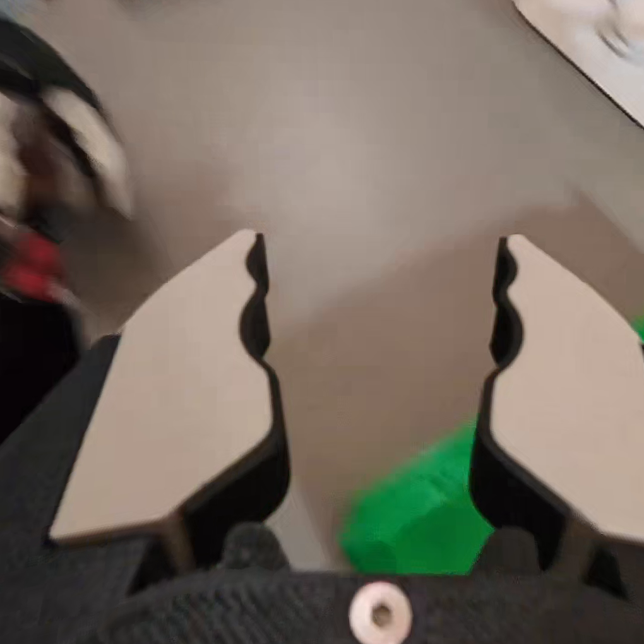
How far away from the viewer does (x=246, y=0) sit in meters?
0.503

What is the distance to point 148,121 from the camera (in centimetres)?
44.7

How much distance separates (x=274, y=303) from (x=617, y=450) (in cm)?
30.4

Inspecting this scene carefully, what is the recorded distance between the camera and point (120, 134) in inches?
17.43

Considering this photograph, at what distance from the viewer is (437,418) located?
317 millimetres

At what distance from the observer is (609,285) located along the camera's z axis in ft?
1.107

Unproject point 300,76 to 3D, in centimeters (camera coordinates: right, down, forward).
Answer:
(-1.7, -22.8, 45.2)

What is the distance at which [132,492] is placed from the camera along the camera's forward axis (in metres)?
0.072

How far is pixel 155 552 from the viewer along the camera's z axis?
0.222ft

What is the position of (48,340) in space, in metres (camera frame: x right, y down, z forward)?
(-0.220, 0.011, 0.456)

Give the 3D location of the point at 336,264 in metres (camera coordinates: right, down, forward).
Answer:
(0.014, -0.044, 0.370)

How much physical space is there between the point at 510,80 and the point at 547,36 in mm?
70

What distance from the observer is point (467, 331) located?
1.108 ft

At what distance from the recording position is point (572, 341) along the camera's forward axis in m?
0.088
